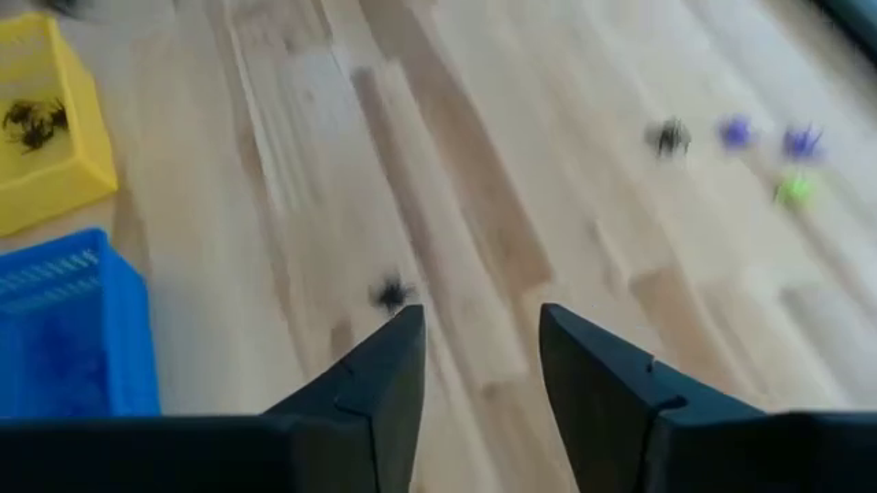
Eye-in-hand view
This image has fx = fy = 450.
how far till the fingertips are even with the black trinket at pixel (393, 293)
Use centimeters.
18.2
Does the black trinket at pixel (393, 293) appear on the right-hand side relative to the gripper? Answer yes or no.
no
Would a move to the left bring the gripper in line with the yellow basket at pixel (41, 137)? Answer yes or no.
yes
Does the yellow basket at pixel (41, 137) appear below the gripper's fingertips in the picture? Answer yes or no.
no
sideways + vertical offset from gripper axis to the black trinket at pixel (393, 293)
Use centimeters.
4.7 to the left, then 8.3 down
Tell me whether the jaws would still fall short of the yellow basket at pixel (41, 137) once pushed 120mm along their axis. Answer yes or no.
yes
